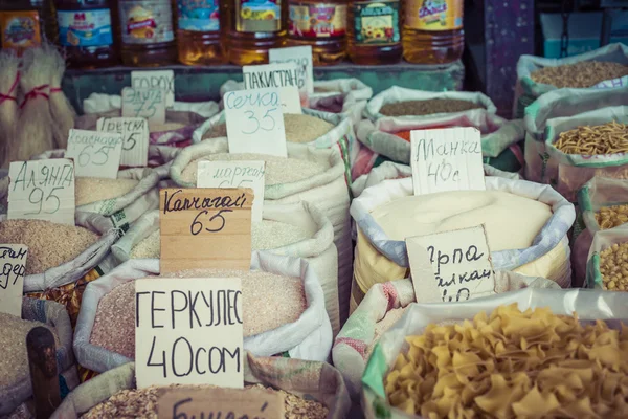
Query: Along the viewing direction, how far away is the yellow cornmeal pile at (101, 189) in feet? Tell me briefly.
Result: Estimated at 8.1 ft.
Query: Measure how far the pile of grain at (272, 167) and the yellow cornmeal pile at (101, 189) are from each other. Measure in feet. Tell me briefly.
Result: ~1.3 ft
Query: Range to the pile of grain at (272, 167) in feet? Tell me briefly.
Result: Roughly 7.9 ft from the viewpoint.
Query: Which would the camera see as farther away: the handwritten price tag at (188, 332) or the spot at (83, 28)? Answer in a sentence.
Result: I'd go with the spot at (83, 28).
